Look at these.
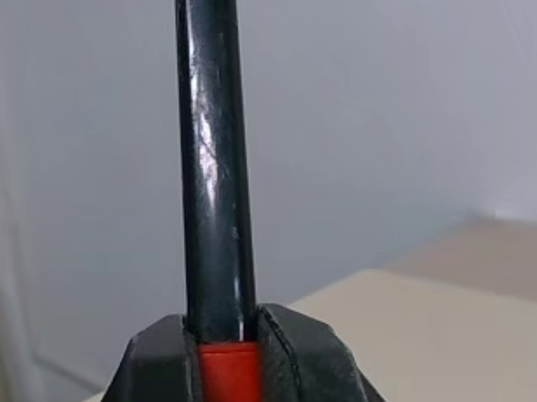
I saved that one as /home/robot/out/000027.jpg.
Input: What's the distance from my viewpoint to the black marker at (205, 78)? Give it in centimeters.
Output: The black marker at (205, 78) lies at roughly 10.2 cm from the camera.
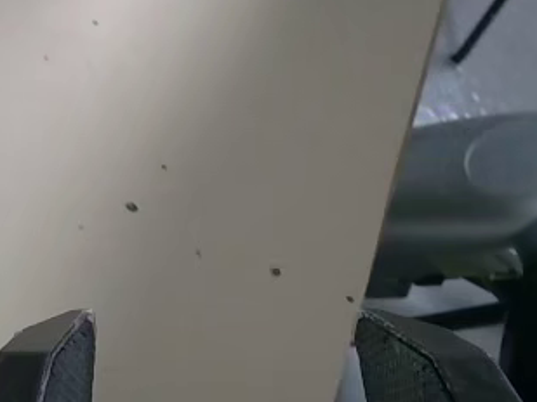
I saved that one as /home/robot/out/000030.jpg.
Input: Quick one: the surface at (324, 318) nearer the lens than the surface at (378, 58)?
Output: yep
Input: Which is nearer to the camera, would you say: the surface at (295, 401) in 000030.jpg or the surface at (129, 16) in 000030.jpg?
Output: Comparing how far the surface at (295, 401) in 000030.jpg and the surface at (129, 16) in 000030.jpg are from the camera, the nearer is the surface at (295, 401) in 000030.jpg.
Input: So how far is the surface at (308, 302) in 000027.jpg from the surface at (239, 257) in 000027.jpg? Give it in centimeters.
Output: The real-world distance between the surface at (308, 302) in 000027.jpg and the surface at (239, 257) in 000027.jpg is approximately 43.1 cm.
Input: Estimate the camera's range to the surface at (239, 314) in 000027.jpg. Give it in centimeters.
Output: In camera coordinates, the surface at (239, 314) in 000027.jpg has a depth of 9.3 cm.
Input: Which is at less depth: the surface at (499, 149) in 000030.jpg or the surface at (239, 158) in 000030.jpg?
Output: Of the surface at (499, 149) in 000030.jpg and the surface at (239, 158) in 000030.jpg, the shallower in depth is the surface at (239, 158) in 000030.jpg.
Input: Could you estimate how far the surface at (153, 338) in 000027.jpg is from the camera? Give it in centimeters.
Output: Measured from the camera, the surface at (153, 338) in 000027.jpg is 8.6 cm away.
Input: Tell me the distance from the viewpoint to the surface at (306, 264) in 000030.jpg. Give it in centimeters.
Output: The camera sees the surface at (306, 264) in 000030.jpg at a depth of 16.5 cm.
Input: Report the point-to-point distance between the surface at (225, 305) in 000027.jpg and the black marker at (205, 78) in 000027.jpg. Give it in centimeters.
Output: A straight line from the surface at (225, 305) in 000027.jpg to the black marker at (205, 78) in 000027.jpg would be 3.3 cm long.
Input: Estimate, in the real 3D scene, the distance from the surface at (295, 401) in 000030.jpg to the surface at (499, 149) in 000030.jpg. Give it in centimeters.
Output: Going straight from the surface at (295, 401) in 000030.jpg to the surface at (499, 149) in 000030.jpg covers 29.2 cm.
